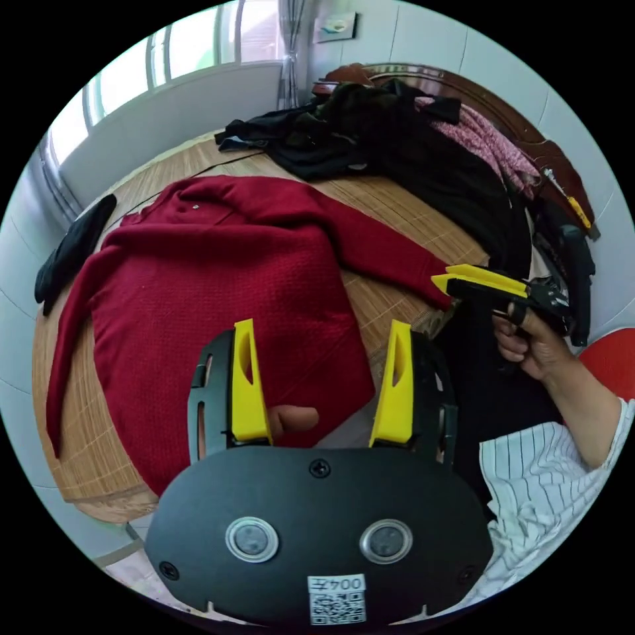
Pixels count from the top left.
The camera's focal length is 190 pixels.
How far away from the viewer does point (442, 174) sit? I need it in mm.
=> 335mm
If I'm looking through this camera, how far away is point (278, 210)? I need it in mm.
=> 241mm
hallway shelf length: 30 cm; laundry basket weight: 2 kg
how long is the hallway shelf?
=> the hallway shelf is 30 cm long.
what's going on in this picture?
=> someone is using hand-held grippers with yellow tips around a red sweater laid out on a woven mat.
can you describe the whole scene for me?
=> a red sweater is spread out on a bamboo-looking mat, with a pile of dark clothes and a pinkish patterned cloth behind it. a person in a striped white sleeve holds a gripper with yellow tips on the right, and another black and yellow gripper is in the foreground. there's a bright window with curtains at the upper left.
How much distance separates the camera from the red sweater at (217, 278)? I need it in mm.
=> 230mm
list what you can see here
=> red sweater, dark clothes, woven mat, grippers, hand, curtains, window
